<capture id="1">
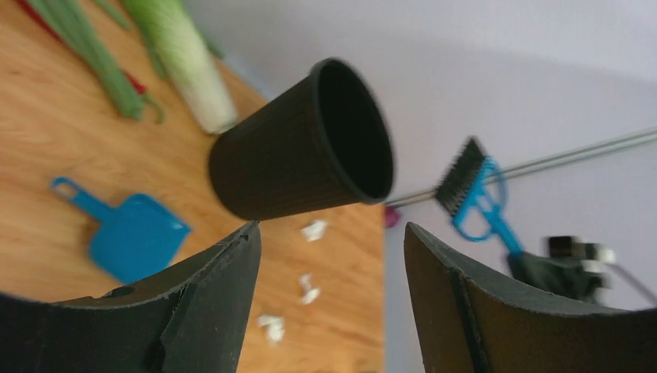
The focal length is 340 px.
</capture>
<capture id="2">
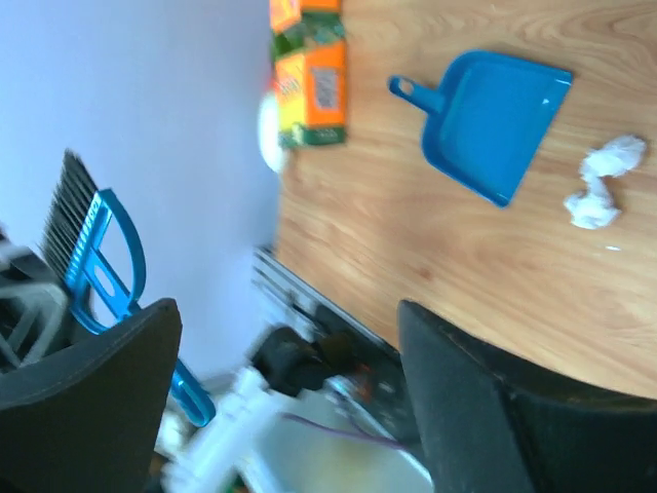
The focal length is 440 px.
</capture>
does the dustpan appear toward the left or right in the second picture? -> right
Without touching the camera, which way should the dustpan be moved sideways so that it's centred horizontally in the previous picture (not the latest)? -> right
